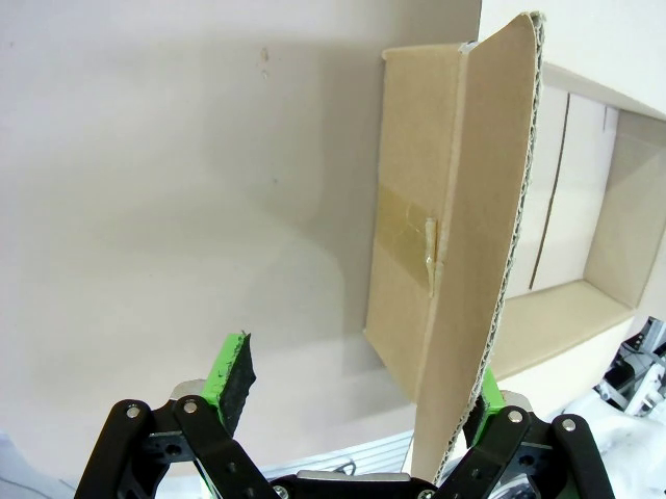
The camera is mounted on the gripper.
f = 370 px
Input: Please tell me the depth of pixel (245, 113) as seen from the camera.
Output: Close to 21.3 centimetres.
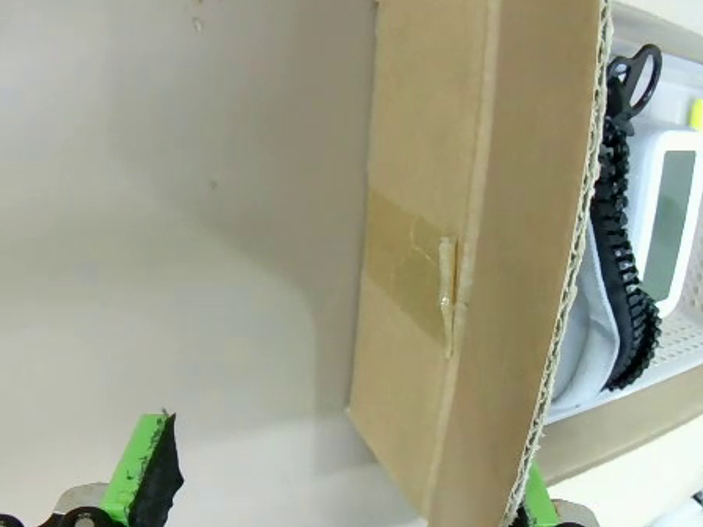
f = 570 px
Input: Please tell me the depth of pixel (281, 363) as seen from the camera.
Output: Close to 27.7 centimetres.
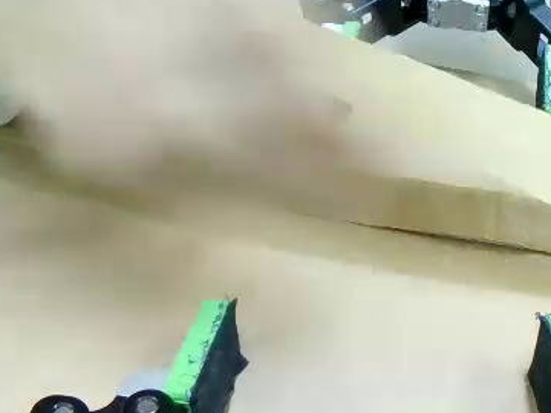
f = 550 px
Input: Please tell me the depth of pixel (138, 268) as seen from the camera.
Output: Close to 20.1 centimetres.
